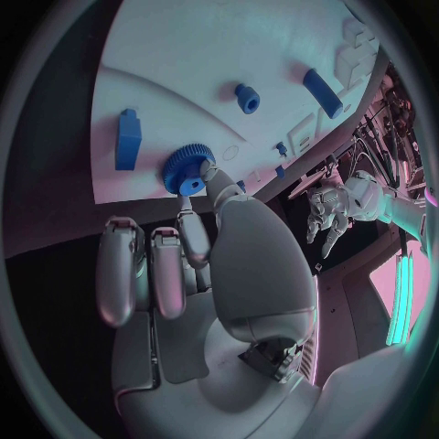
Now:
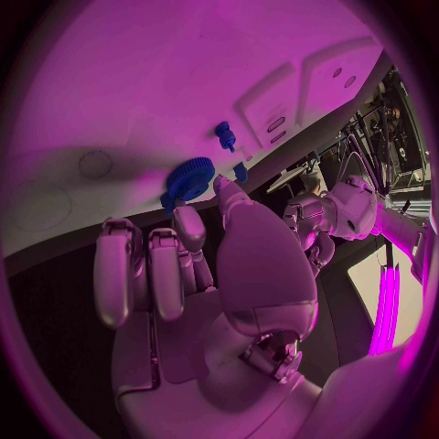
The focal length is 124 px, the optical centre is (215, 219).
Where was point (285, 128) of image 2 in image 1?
[309, 141]
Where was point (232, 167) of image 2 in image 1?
[274, 168]
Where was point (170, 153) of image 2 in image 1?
[256, 155]
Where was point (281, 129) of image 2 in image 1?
[307, 143]
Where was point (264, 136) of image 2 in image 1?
[297, 149]
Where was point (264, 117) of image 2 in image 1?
[299, 138]
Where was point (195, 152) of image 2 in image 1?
[264, 156]
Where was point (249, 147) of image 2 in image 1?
[287, 155]
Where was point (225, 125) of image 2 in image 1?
[282, 143]
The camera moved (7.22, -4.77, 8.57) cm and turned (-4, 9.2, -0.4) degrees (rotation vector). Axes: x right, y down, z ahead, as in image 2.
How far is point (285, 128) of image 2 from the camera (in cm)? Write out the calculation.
In image 1: (309, 141)
Lens distortion: too large to triangulate
Estimated depth ~ 12.9 cm
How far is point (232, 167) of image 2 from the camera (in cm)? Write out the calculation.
In image 1: (274, 168)
Lens distortion: too large to triangulate
Estimated depth ~ 19.5 cm
